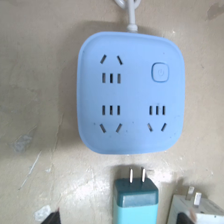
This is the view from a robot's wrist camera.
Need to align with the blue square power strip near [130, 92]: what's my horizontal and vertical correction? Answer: 8 mm right and 45 mm up
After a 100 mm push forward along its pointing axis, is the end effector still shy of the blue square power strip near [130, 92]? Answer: No
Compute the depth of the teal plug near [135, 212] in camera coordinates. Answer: 148 mm
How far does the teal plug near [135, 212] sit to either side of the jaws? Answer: 14 mm right
